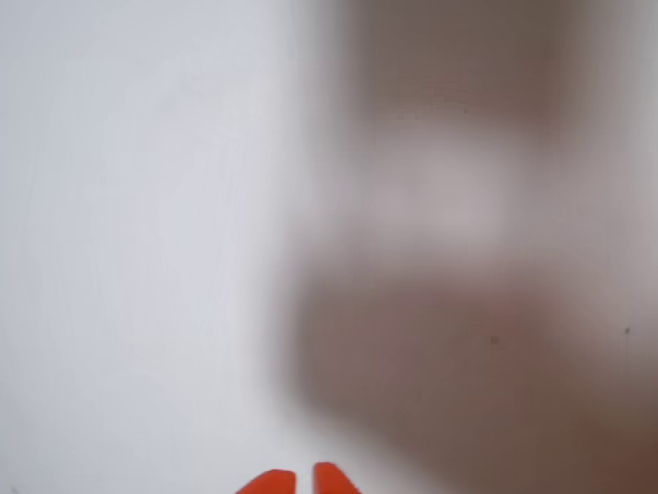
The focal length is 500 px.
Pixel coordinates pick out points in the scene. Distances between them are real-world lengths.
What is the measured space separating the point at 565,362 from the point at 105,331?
14.2 cm

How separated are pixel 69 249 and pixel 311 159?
0.10 meters

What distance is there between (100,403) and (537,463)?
5.92 inches

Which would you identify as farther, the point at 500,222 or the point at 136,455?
the point at 136,455

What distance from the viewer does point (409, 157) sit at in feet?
0.35

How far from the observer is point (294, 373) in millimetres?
141

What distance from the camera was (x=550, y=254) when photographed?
10.3 cm

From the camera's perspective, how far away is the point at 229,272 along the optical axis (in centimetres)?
13.9

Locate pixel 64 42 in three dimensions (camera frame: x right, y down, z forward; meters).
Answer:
(-0.078, -0.060, 0.139)

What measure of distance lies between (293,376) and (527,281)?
2.67 inches

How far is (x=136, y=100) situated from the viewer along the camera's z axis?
134 mm

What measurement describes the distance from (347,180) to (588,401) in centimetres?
6.8

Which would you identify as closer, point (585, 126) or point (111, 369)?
point (585, 126)

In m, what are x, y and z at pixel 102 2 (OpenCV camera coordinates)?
(-0.061, -0.066, 0.128)

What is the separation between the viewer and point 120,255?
15.6 cm

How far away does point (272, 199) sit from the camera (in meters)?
0.13

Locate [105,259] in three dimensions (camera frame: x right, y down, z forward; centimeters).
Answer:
(-7.4, 0.4, 16.0)

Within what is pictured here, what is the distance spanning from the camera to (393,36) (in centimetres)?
10.2

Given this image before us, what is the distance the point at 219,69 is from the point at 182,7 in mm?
18

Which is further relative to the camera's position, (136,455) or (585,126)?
(136,455)

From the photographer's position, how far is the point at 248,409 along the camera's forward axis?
0.15 meters
